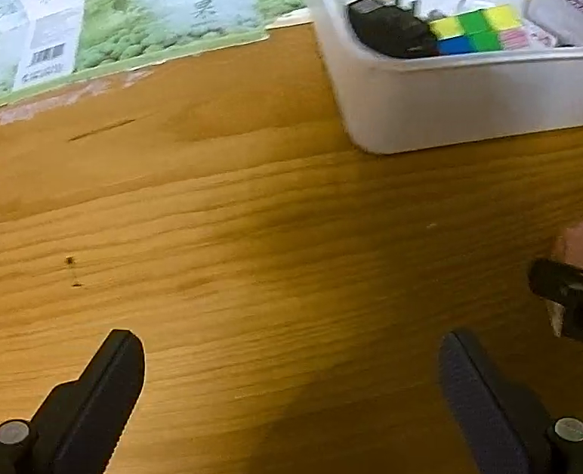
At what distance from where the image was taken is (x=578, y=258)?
0.212 metres

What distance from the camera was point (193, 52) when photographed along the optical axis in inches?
12.55

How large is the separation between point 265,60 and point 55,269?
19.9 cm

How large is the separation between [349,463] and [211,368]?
83mm

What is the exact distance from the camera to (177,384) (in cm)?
22.3

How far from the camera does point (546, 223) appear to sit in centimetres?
25.1

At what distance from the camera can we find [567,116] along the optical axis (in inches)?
10.22

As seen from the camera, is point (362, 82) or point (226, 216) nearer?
point (362, 82)

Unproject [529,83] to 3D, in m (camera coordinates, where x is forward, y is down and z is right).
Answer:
(0.217, -0.081, 0.129)

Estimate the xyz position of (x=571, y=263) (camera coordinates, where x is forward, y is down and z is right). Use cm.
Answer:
(21.1, 1.5, 14.6)

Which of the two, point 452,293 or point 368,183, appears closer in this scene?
point 452,293

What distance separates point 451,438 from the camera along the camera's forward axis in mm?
206

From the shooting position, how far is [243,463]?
0.206 metres

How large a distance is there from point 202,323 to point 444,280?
5.15 inches

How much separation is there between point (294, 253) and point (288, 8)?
20.5cm

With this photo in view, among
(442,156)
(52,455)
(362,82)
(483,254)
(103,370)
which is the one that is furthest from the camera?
(442,156)

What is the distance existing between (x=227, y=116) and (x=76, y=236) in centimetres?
12.3

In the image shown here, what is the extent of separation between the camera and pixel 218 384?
0.732 ft

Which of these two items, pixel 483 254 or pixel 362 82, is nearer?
pixel 362 82

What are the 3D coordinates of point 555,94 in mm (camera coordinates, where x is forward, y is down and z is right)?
(232, -82, 156)

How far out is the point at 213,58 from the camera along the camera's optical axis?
0.316m

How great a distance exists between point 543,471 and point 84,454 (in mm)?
86

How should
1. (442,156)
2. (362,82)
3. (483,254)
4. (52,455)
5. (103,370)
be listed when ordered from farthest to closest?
1. (442,156)
2. (483,254)
3. (362,82)
4. (103,370)
5. (52,455)
